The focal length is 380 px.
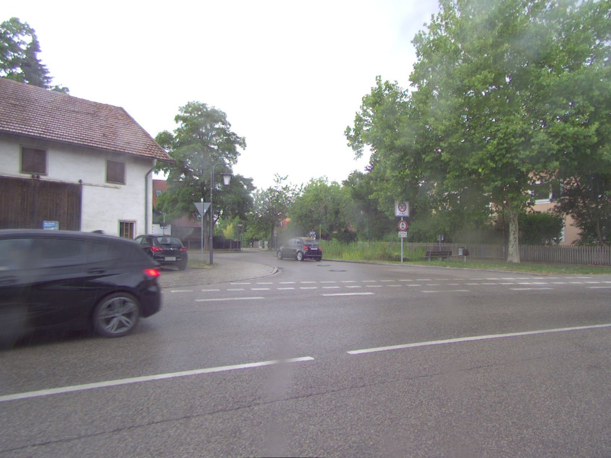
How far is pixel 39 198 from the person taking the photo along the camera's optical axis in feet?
50.3

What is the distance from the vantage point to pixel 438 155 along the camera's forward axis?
53.0 ft

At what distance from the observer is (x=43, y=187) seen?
50.7 ft

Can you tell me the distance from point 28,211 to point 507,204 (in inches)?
831

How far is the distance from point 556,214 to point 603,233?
359cm

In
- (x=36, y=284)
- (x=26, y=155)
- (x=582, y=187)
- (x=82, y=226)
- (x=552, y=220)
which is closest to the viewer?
(x=36, y=284)

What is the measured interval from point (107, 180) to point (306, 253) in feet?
38.8

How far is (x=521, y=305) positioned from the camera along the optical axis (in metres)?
8.22

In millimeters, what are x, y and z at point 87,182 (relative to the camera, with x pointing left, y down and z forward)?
(10080, -2050, 16866)

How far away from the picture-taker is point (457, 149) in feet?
56.1

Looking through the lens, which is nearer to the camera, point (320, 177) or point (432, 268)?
point (432, 268)

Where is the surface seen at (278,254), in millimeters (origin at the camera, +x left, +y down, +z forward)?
(1842, 1653, 25451)

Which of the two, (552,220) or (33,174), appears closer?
(33,174)

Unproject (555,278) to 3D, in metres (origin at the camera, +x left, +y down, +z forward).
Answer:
(-8.71, 1.64, 13.57)

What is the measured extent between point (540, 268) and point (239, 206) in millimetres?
27790

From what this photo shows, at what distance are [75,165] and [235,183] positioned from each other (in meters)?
22.8

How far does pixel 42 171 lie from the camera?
15.5m

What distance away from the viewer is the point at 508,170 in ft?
57.4

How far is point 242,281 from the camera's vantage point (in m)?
10.6

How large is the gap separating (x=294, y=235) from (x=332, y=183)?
10044 mm

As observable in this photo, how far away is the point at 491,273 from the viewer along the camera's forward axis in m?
14.8

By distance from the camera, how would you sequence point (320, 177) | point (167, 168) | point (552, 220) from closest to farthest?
point (552, 220) < point (167, 168) < point (320, 177)

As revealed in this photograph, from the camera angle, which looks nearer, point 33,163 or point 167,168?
point 33,163
